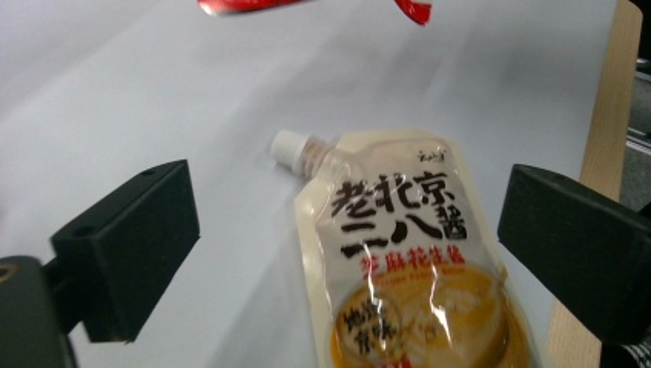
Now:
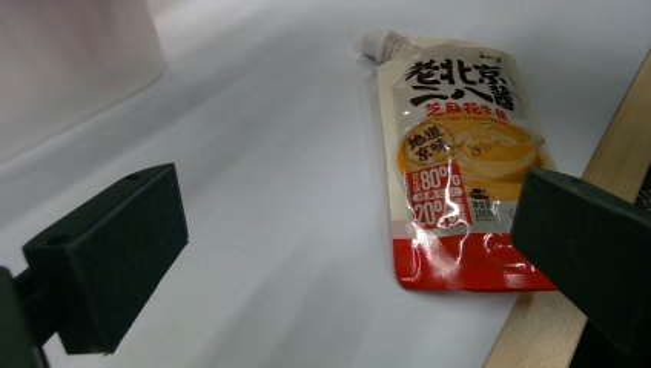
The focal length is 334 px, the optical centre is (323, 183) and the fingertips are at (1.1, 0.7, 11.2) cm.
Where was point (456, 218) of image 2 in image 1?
out of view
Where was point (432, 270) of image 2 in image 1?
out of view
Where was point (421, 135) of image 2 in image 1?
[359, 311]
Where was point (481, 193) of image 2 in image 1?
out of view
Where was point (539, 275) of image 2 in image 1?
out of view
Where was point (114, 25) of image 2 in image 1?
out of view
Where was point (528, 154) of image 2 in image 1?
[493, 314]
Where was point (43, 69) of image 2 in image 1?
out of view
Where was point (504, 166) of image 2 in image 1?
[466, 350]
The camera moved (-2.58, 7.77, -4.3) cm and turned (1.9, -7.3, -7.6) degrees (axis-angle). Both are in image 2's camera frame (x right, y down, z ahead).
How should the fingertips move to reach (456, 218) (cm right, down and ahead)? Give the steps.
In image 1: out of view, so can't triangulate
Depth by eye ≈ 13.9 cm
Right of the camera = (x - centre x) × depth / focal length = (456 - 323) × 13.9 / 334 = 5.5 cm
Down from the camera = (y - centre y) × depth / focal length = (218 - 183) × 13.9 / 334 = 1.5 cm
Offset = (right, down, depth) - fingertips = (5.5, 1.5, 13.9) - (1.1, 0.7, 11.2) = (4.4, 0.8, 2.7) cm
Between the fingers? no
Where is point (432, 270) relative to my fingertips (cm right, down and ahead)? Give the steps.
In image 1: out of view, so can't triangulate
Depth by eye ≈ 13.4 cm
Right of the camera = (x - centre x) × depth / focal length = (432 - 323) × 13.4 / 334 = 4.4 cm
Down from the camera = (y - centre y) × depth / focal length = (270 - 183) × 13.4 / 334 = 3.5 cm
Offset = (right, down, depth) - fingertips = (4.4, 3.5, 13.4) - (1.1, 0.7, 11.2) = (3.3, 2.8, 2.2) cm
Between the fingers? no
